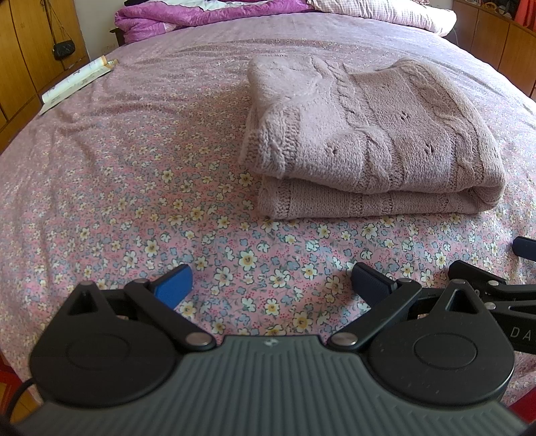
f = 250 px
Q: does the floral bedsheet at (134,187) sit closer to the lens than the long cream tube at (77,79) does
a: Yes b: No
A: a: Yes
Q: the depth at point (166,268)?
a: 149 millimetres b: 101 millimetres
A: a: 149 millimetres
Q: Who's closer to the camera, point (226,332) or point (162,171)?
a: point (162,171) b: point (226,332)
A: b: point (226,332)
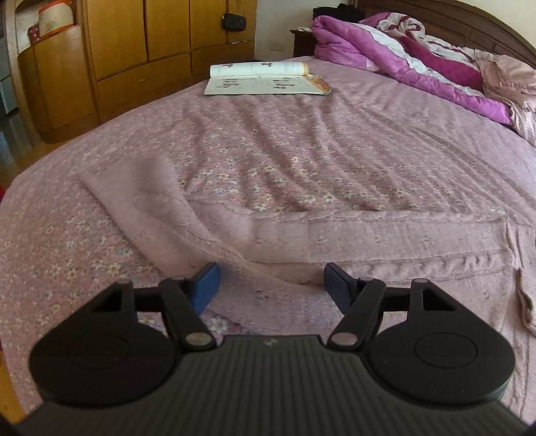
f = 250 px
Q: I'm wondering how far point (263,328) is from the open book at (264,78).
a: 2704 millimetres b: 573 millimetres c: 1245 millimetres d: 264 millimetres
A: b: 573 millimetres
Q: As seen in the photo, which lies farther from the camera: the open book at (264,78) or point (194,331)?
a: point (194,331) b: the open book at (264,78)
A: b: the open book at (264,78)
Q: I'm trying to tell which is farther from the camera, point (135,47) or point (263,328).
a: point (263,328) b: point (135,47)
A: b: point (135,47)
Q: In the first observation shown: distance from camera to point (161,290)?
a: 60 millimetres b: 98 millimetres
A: b: 98 millimetres
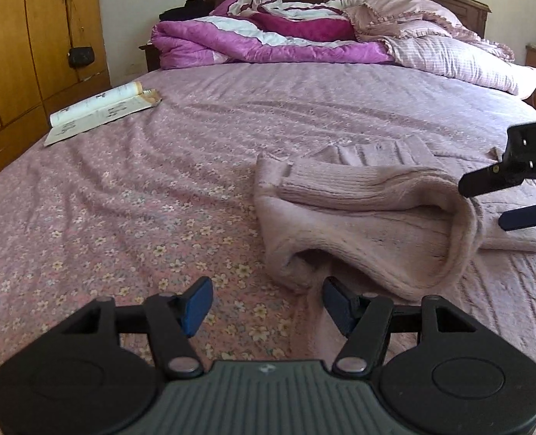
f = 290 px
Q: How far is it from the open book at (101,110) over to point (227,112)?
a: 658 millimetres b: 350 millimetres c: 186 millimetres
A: b: 350 millimetres
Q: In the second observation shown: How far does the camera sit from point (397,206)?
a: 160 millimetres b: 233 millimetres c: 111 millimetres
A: b: 233 millimetres
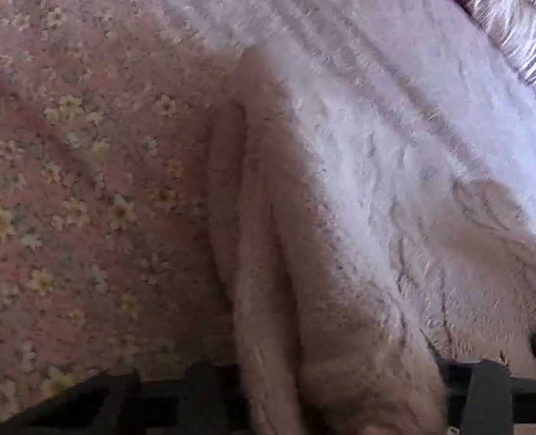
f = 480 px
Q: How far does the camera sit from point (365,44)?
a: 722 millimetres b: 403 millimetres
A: b: 403 millimetres
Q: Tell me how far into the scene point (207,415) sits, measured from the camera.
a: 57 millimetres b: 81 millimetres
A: b: 81 millimetres
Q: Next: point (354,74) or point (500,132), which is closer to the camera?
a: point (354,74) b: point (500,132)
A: a: point (354,74)
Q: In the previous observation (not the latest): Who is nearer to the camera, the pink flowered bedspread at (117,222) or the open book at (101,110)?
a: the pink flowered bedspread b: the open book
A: a: the pink flowered bedspread
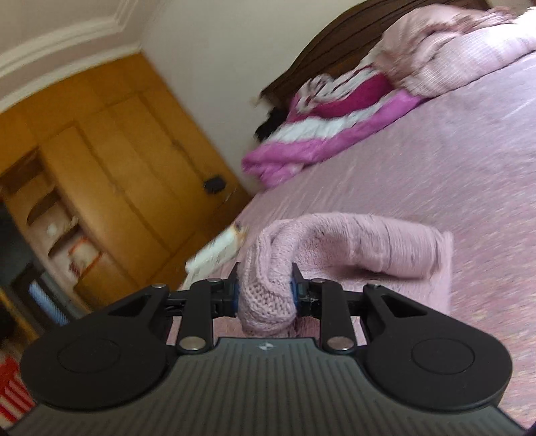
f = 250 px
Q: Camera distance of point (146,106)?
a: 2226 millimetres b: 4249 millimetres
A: a: 2226 millimetres
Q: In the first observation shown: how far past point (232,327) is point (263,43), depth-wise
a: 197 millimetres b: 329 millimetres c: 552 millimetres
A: b: 329 millimetres
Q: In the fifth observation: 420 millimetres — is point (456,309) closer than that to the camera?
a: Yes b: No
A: a: Yes
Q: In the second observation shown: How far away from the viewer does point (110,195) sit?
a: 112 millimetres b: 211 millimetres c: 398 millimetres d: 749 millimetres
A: b: 211 millimetres
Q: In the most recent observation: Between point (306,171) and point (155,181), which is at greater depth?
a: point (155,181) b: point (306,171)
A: a: point (155,181)
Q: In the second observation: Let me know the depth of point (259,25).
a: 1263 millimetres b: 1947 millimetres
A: b: 1947 millimetres
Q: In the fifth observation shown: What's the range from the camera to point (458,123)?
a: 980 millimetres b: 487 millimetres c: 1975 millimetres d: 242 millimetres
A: b: 487 millimetres
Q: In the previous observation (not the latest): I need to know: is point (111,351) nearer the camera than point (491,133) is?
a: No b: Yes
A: b: Yes
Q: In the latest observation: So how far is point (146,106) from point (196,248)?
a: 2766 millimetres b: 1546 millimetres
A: b: 1546 millimetres
